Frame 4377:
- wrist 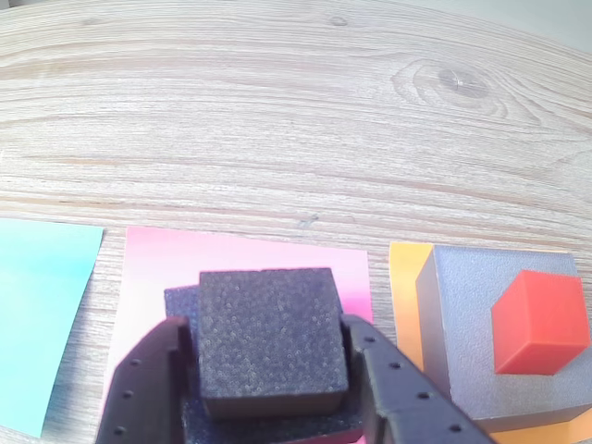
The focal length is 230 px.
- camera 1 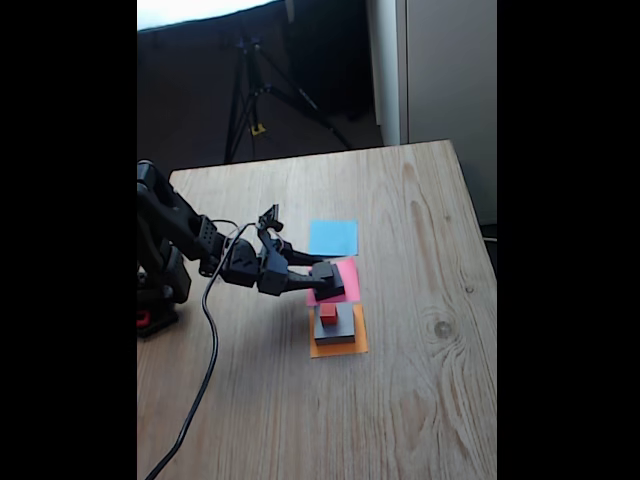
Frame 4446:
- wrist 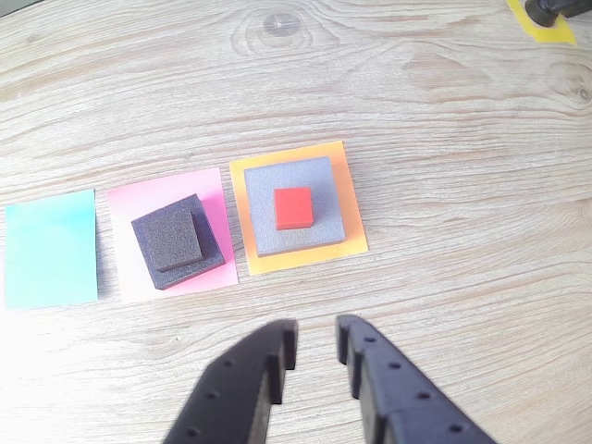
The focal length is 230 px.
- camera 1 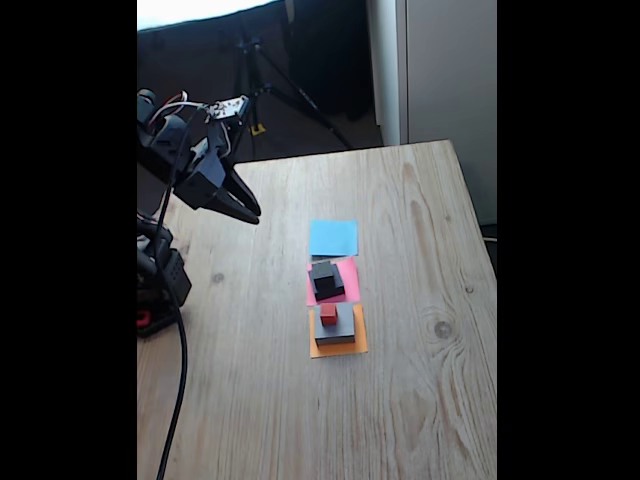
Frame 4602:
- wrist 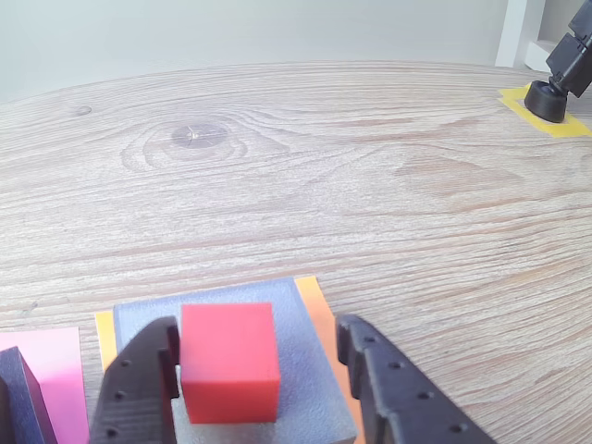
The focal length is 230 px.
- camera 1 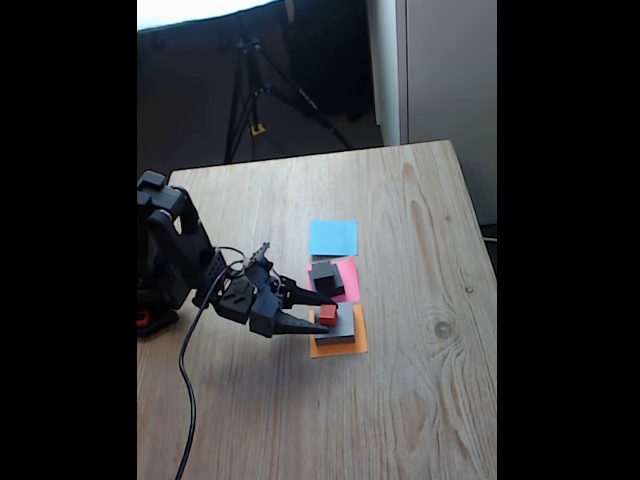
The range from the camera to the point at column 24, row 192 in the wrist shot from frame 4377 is 8in.
